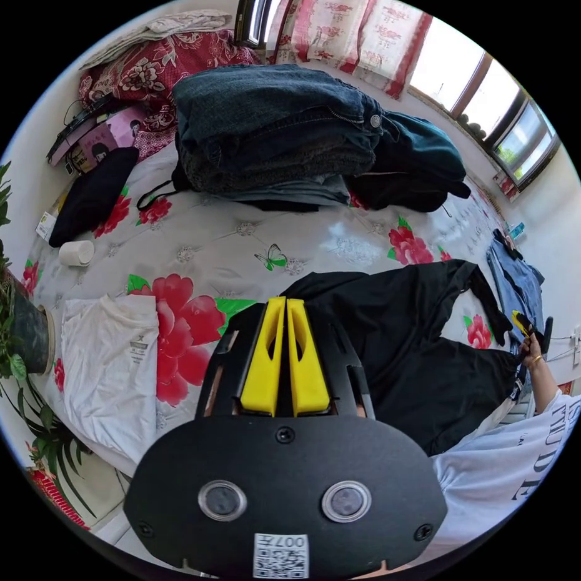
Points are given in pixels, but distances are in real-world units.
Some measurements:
Prompt: Give an estimate of the distance between the spot at pixel (321, 390) and the spot at pixel (272, 148). Round it.
Response: 24cm.

Prompt: Give an estimate of the distance between the spot at pixel (332, 245) and the spot at pixel (307, 196). Round it.
Response: 10cm.

Prompt: Give an estimate of the distance between the spot at pixel (164, 226) and the spot at pixel (137, 340). Round it.
Response: 20cm.

